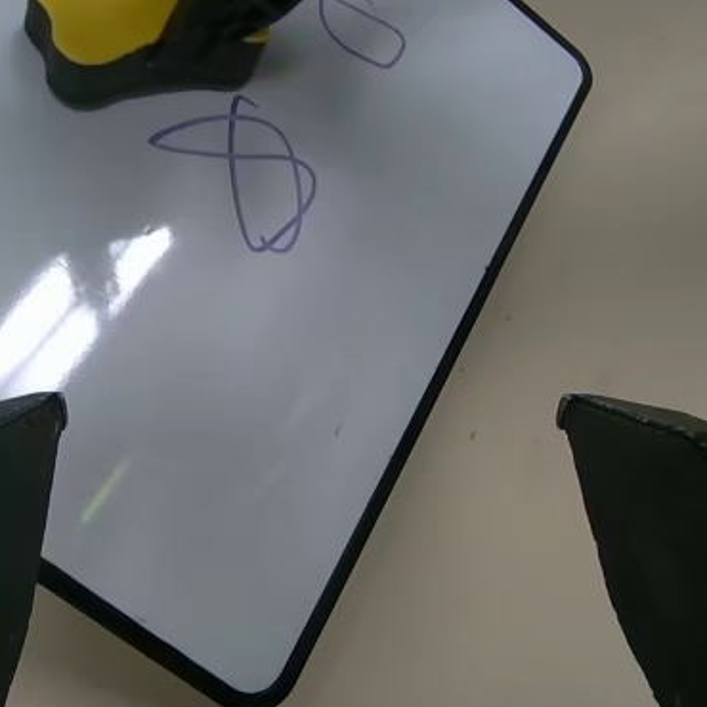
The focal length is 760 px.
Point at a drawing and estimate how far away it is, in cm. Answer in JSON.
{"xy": [281, 241], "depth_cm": 22.0}
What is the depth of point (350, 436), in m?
0.209
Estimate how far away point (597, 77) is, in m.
0.304
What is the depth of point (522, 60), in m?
0.287
